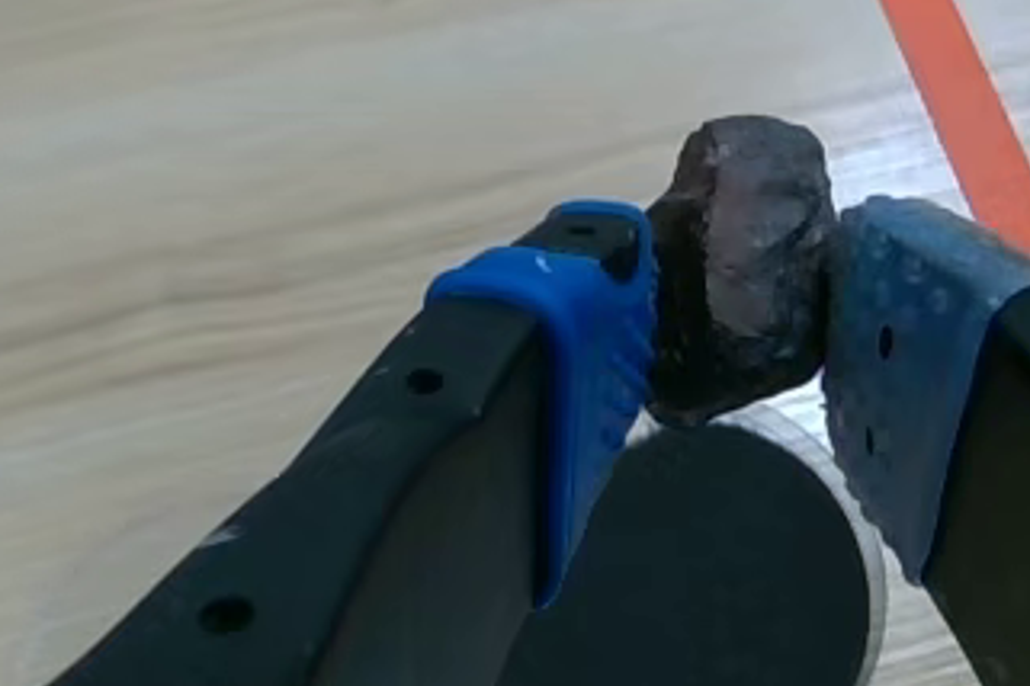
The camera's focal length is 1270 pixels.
Query: Can the hand, opened 0.04 m, get around the dark brown mineral? (Y/N)
Result: Y.
Query: Give an estimate of the overall length of the dark brown mineral. Answer in m.
Result: About 0.032 m.
